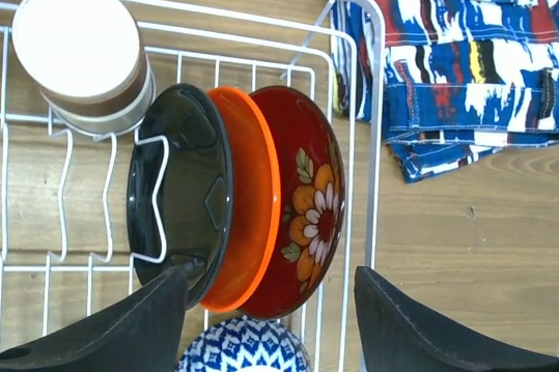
To drag the black plate located at (x=194, y=197) toward the centre of the photo, which way should it be pulled, left or right?
Answer:
right
If you cut the picture in two and binned the half without the part of the black plate located at (x=194, y=197), which half, right or left, did you bin?
Answer:
right
